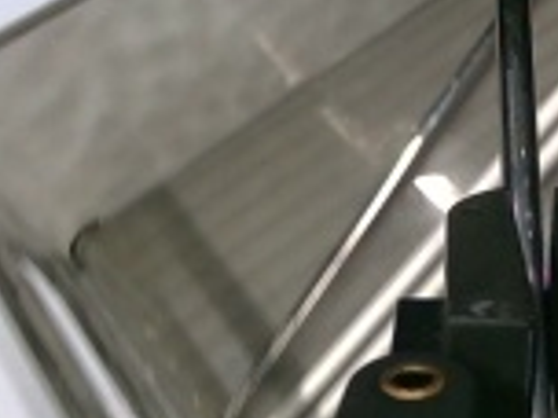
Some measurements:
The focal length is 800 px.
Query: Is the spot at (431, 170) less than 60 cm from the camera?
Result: Yes.
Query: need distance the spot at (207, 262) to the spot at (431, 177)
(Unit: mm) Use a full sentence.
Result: In the real scene, the spot at (207, 262) and the spot at (431, 177) are separated by 73 mm, point to point.
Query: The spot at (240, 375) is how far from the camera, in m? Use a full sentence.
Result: The spot at (240, 375) appears at a camera distance of 0.230 m.
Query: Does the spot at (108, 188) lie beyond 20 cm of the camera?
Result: Yes.
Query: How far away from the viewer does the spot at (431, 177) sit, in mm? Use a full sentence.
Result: The distance between the lens and the spot at (431, 177) is 244 mm.
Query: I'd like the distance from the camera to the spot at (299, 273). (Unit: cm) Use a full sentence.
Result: The distance between the lens and the spot at (299, 273) is 24.1 cm.
